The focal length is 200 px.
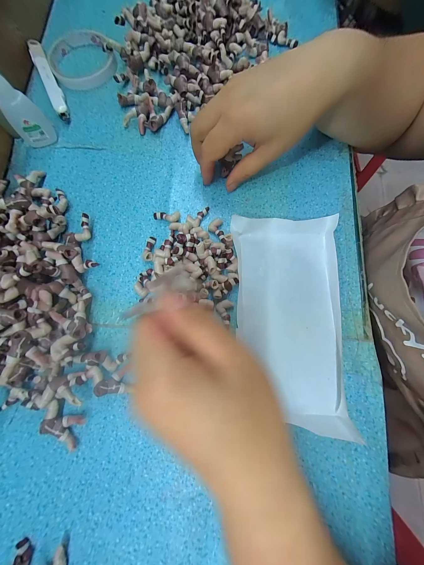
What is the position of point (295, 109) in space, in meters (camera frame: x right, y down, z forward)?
(0.066, -0.136, 0.160)

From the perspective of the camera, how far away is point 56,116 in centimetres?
25.3

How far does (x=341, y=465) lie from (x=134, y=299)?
247 millimetres

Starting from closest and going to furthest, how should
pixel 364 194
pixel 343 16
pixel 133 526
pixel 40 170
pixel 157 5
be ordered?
1. pixel 133 526
2. pixel 40 170
3. pixel 157 5
4. pixel 343 16
5. pixel 364 194

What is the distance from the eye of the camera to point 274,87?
0.153m

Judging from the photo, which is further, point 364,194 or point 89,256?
point 364,194

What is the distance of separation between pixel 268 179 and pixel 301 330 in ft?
0.567

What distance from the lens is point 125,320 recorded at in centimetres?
20.7

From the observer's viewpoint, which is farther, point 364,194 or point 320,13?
point 364,194

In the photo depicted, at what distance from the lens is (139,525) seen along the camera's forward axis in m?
0.173

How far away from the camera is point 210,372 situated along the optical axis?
95 mm

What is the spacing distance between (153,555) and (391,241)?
0.366 metres

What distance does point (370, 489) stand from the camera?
7.04 inches

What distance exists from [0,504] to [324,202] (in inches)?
16.73

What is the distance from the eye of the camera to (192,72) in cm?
24.9

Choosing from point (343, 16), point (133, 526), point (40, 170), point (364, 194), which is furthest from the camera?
point (364, 194)

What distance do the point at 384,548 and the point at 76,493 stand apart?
26.5 cm

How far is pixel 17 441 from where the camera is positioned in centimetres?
18.5

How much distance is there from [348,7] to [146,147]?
0.444m

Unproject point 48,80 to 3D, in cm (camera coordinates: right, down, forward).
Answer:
(-20.4, -25.3, 25.4)

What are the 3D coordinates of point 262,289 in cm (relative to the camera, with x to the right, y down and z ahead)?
(5.2, 0.7, 21.1)

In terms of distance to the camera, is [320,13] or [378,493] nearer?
[378,493]

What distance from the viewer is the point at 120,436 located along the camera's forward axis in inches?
7.35
